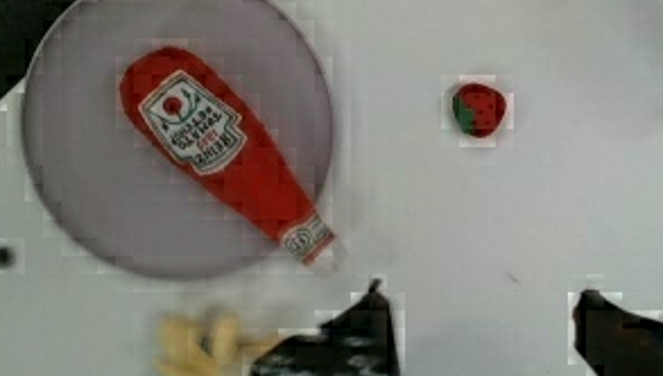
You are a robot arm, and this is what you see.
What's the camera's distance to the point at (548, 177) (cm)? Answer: 57 cm
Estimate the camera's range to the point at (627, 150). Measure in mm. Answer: 572 mm
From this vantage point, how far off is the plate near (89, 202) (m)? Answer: 0.55 m
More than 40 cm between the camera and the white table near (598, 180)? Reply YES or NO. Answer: YES
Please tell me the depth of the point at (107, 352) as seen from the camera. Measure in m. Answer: 0.57 m
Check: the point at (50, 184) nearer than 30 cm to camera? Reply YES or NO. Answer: NO
